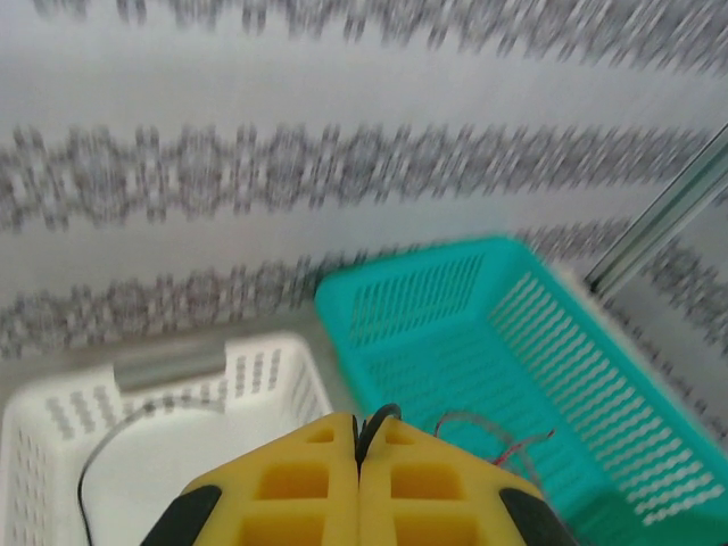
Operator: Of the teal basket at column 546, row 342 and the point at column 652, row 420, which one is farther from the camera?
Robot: teal basket at column 546, row 342
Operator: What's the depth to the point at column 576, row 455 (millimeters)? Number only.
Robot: 451
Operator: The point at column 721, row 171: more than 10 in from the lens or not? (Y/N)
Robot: Y.
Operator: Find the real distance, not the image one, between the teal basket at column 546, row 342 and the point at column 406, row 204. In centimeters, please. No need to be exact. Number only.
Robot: 22
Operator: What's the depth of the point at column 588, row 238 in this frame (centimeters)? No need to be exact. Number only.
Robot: 59
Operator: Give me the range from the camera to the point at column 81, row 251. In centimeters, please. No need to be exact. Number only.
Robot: 31
